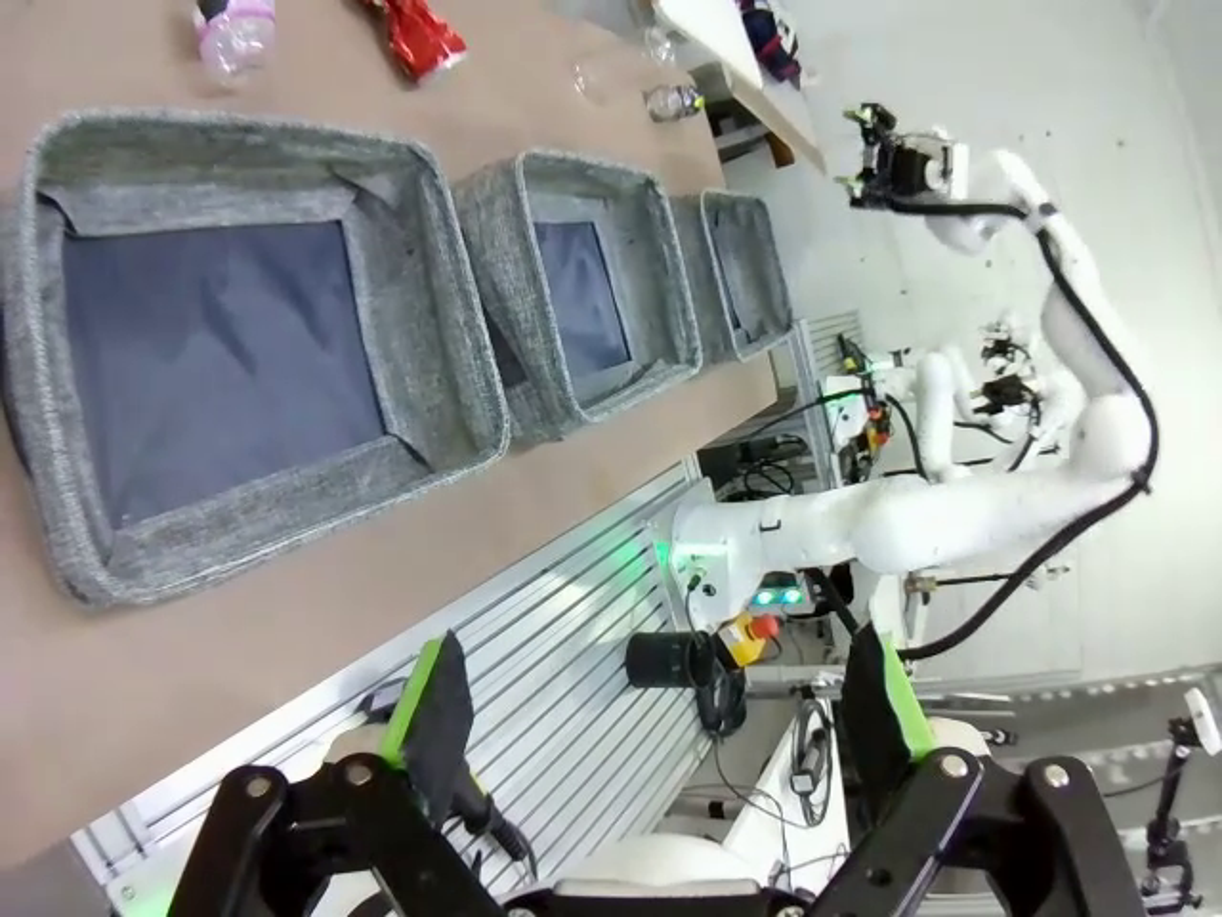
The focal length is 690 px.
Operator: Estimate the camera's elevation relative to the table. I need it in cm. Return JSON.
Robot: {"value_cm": 37.1}
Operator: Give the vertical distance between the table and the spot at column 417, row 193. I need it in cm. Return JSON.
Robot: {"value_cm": 5.4}
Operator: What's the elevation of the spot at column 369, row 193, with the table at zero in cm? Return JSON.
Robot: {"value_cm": 2.4}
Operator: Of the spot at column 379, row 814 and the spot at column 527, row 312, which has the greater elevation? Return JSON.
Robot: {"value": "spot at column 379, row 814"}
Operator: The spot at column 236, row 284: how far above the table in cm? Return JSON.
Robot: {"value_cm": 0.0}
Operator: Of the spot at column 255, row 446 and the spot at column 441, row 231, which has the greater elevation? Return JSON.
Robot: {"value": "spot at column 441, row 231"}
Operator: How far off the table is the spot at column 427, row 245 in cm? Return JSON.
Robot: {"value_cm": 5.0}
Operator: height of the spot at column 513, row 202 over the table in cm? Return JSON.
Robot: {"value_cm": 8.4}
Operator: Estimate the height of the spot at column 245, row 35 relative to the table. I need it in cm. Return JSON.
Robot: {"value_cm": 4.3}
